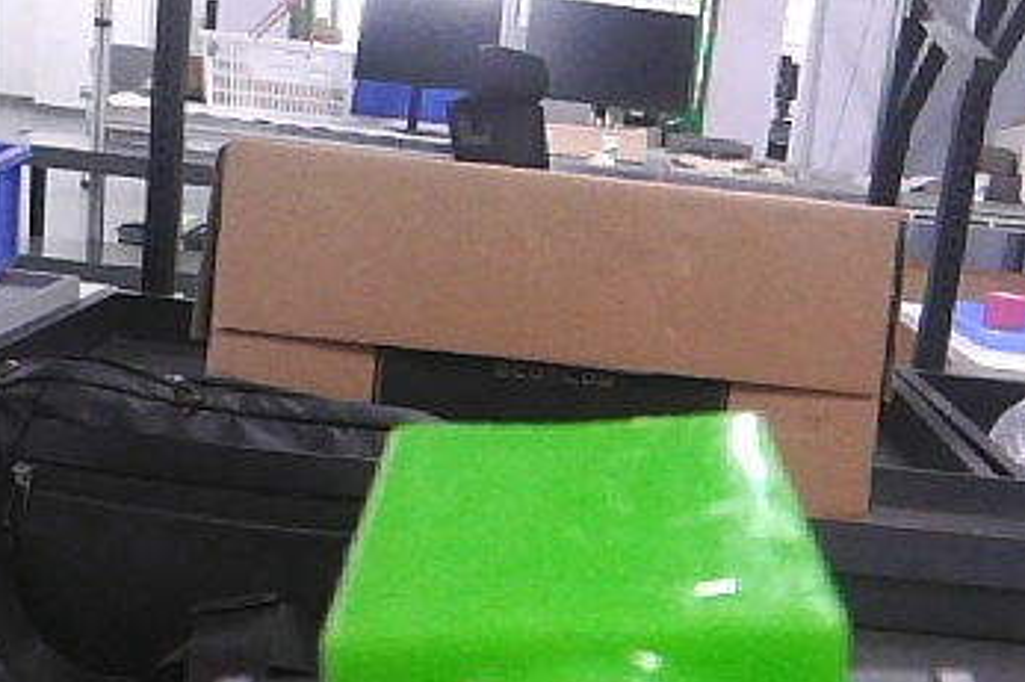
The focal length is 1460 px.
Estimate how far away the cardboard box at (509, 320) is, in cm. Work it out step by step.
Real size ≈ 44.4 cm
Endpoints: (216, 284), (885, 366)
Size in the image = √((885 − 216)² + (366 − 284)²) = 674 px
Distance from the camera = focal length × real size ÷ size in the image = 1460 × 44.4 ÷ 674 = 96.2 cm
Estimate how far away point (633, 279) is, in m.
0.955
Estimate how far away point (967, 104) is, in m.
1.754
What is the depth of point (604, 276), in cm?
95.4
